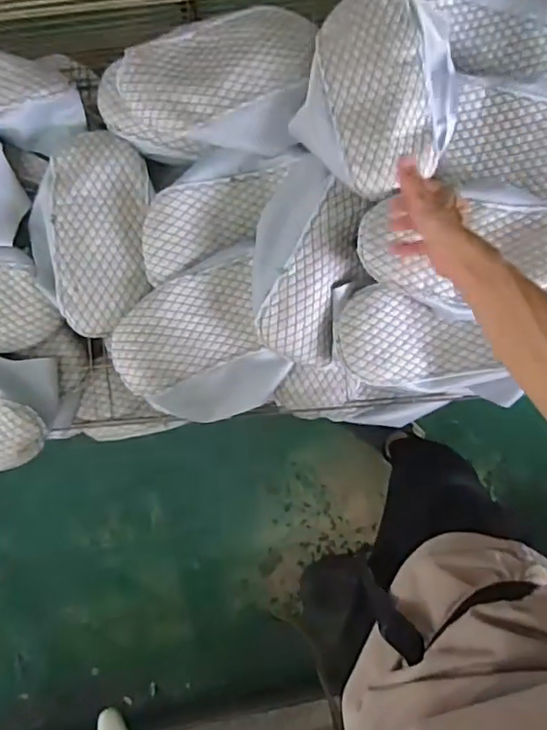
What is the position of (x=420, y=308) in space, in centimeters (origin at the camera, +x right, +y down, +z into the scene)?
(21.4, -8.4, 84.4)

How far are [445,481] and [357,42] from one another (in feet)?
2.006

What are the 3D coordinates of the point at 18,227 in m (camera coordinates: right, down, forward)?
(-0.394, -0.213, 0.886)

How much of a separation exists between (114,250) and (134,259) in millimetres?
32

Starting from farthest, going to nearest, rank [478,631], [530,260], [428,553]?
[530,260] → [428,553] → [478,631]

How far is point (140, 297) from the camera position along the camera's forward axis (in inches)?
34.39

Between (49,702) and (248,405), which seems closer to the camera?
(248,405)

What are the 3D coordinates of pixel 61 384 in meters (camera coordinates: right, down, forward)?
(-0.345, 0.030, 0.943)

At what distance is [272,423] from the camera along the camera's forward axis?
1.433m

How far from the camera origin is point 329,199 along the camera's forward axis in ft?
2.678

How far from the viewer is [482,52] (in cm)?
85.5

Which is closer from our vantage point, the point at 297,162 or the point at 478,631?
the point at 478,631

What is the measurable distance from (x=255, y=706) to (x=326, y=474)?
0.572 metres

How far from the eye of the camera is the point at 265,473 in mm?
1453

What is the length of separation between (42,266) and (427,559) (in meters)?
0.685

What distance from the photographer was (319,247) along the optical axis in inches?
31.80

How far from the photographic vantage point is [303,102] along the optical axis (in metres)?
0.815

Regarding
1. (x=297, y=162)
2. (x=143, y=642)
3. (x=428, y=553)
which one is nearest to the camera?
(x=428, y=553)

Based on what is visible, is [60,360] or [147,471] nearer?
[60,360]

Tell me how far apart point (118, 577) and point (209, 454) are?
1.211 ft

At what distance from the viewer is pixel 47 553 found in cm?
154.8

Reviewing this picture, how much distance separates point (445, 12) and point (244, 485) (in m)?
1.089

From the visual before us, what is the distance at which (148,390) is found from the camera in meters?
0.845
